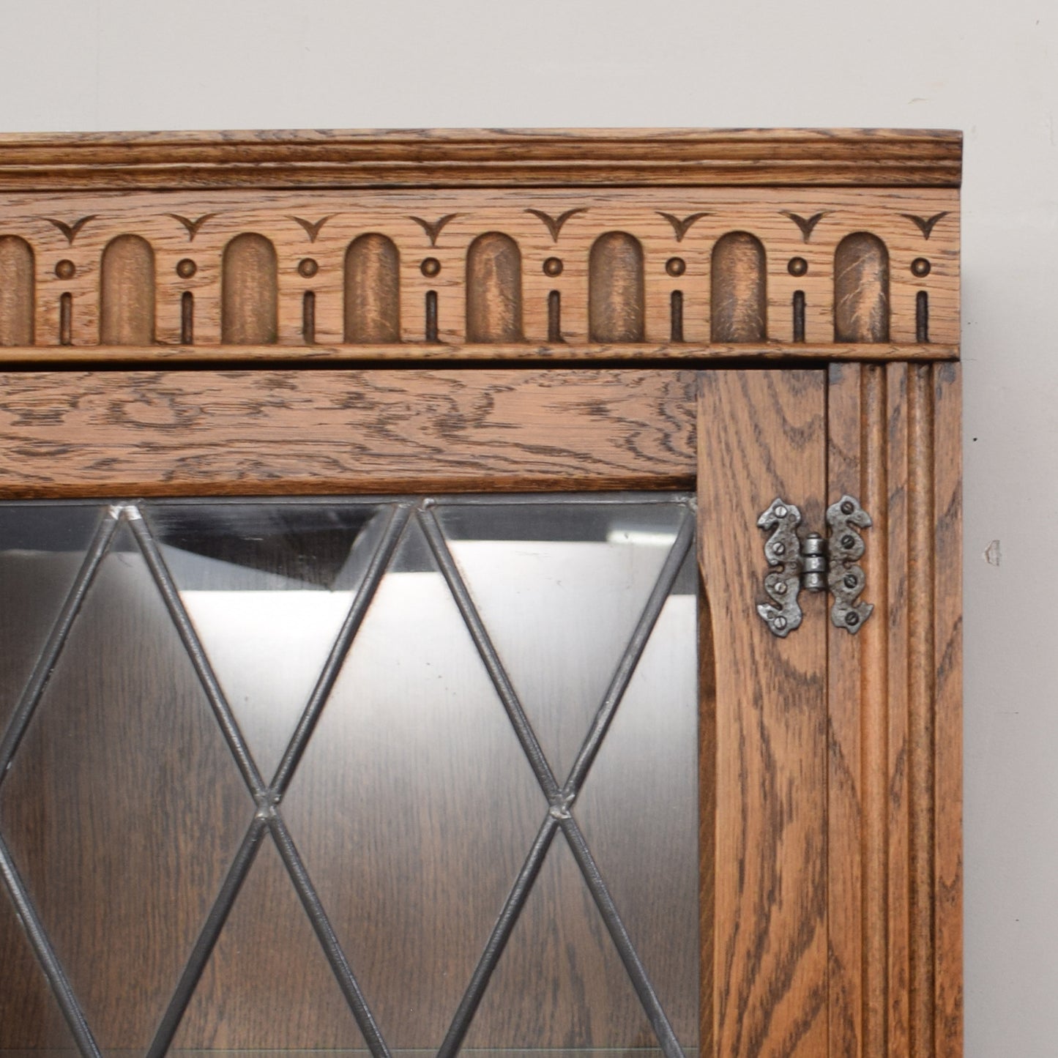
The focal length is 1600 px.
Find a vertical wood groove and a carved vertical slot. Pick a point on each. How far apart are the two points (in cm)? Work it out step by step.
Vertical wood groove: pixel (493, 289), depth ≈ 70.6 cm
Carved vertical slot: pixel (249, 291), depth ≈ 71.1 cm
Offset across the image ≈ 10.9 cm
Depth offset = 71.1 − 70.6 = 0.5 cm
Distance = √(offset across the image² + depth offset²) = √(10.9² + 0.5²) = 10.9 cm
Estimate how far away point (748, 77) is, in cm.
93.8
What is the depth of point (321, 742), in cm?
73.8
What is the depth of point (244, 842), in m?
0.733
